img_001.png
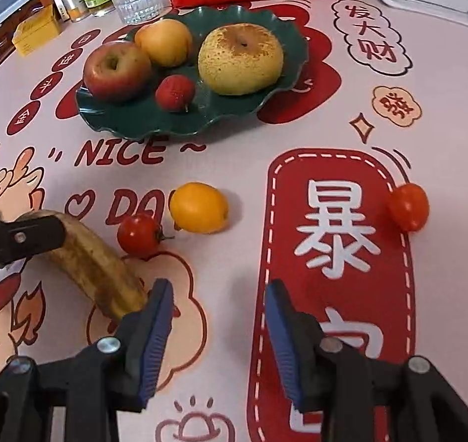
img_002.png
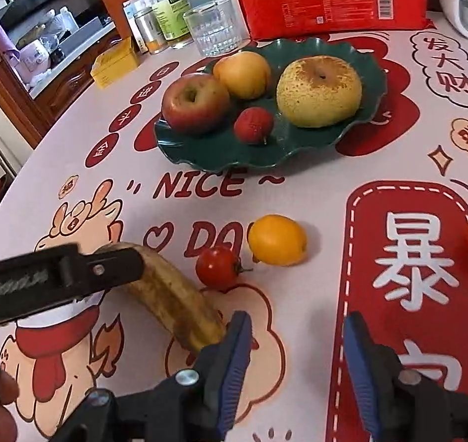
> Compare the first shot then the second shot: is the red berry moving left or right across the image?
right
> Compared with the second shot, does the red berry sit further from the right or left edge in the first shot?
right
